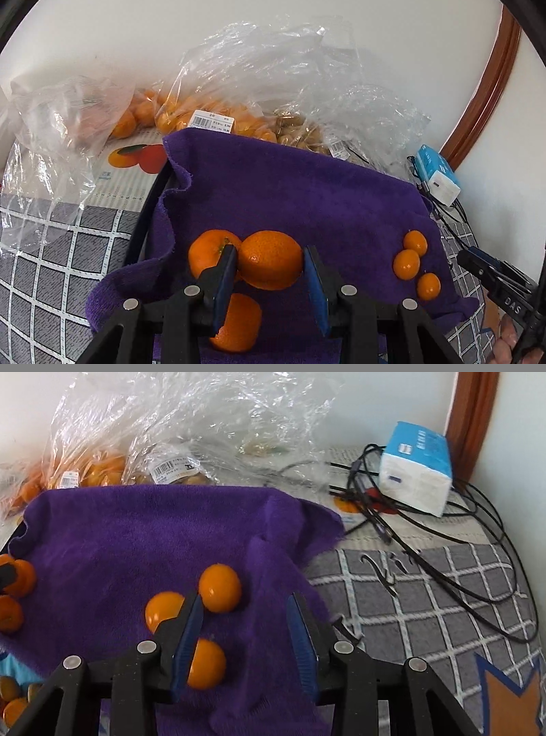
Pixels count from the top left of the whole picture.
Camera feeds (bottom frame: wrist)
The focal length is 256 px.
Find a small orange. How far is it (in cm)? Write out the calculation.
Pixel: (219, 588)
Opposite edges: (209, 566), (230, 611)
Span in the image = sqrt((230 - 209)^2 + (611 - 566)^2) = 50 px
True span ≈ 3.6 cm
Distance from the camera = focal length * true span / span in the image = 256 * 3.6 / 50 = 18.4 cm
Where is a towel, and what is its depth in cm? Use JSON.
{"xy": [157, 542], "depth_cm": 23.8}
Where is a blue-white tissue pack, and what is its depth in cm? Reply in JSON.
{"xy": [416, 468], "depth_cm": 22.2}
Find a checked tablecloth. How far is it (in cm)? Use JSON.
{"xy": [426, 604], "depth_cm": 17.0}
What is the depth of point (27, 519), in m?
0.243
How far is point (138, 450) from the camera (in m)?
0.299
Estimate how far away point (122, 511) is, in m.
0.265
